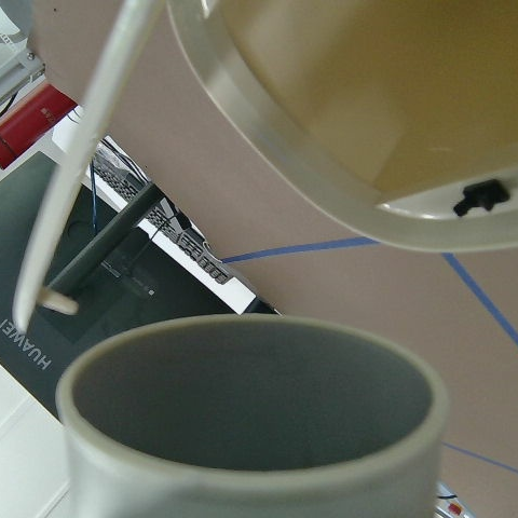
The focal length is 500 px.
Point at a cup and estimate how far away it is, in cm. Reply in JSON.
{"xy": [217, 416], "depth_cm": 14.7}
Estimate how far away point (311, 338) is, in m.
0.14
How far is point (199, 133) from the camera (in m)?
0.52
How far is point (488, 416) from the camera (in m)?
0.56
